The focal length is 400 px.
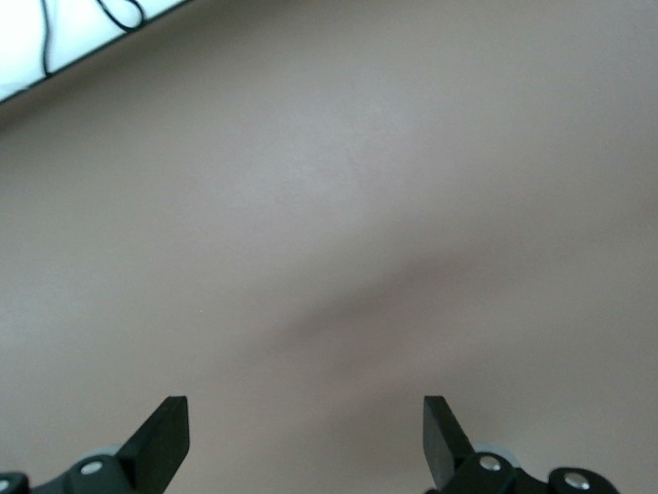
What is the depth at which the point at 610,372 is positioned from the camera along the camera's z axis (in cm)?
48.9

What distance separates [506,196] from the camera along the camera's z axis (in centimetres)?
47.3

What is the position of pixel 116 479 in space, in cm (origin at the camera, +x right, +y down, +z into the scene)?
(-5.3, 5.6, 9.8)

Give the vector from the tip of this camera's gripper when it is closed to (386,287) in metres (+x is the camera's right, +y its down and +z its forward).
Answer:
(0.079, -0.016, 0.342)

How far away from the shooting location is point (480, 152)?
0.469 meters

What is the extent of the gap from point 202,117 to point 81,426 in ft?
1.481

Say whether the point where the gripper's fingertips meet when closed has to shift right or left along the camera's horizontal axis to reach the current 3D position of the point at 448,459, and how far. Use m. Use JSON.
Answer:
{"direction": "right", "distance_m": 0.044}

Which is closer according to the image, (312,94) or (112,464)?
(112,464)

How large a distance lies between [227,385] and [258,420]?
0.064 metres

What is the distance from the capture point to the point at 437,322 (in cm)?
50.6

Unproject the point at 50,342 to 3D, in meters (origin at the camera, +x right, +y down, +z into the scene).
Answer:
(-0.385, 0.124, 0.541)

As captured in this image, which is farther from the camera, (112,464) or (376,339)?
(376,339)

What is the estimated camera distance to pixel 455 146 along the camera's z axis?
471 mm

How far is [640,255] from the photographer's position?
471 mm

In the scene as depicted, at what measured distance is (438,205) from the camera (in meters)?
0.483

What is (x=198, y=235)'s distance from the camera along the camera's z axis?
51.1 centimetres

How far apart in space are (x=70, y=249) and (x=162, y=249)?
130 mm

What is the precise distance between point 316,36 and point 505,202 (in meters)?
0.302

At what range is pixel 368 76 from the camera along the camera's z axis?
1.561 ft

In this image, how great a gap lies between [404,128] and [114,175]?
1.229ft

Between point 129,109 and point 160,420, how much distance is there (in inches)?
19.25

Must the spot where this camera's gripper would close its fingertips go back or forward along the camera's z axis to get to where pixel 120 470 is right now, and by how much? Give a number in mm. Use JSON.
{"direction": "back", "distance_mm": 60}

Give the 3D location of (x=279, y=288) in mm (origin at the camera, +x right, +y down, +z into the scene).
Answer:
(-68, 48, 513)

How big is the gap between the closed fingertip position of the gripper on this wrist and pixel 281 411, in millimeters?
403
